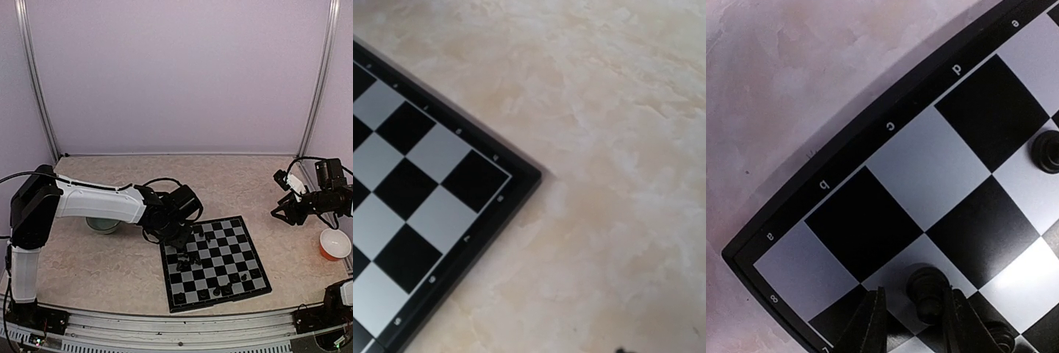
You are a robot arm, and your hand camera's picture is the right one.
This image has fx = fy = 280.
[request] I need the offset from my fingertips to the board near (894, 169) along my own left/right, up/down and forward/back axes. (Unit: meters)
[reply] left 0.01, up 0.04, forward 0.02
